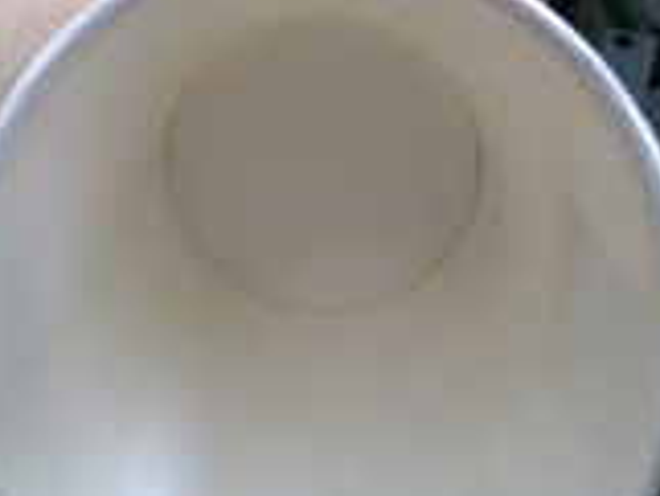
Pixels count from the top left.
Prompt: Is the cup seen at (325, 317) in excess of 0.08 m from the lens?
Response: yep

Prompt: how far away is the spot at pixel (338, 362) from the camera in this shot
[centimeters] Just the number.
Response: 12.4

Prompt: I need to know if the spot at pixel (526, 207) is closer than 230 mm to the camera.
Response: yep

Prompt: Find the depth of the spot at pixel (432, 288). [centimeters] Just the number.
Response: 13.1

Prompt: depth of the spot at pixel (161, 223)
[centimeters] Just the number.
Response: 12.7

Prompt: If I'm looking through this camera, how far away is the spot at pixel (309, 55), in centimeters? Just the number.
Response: 11.5

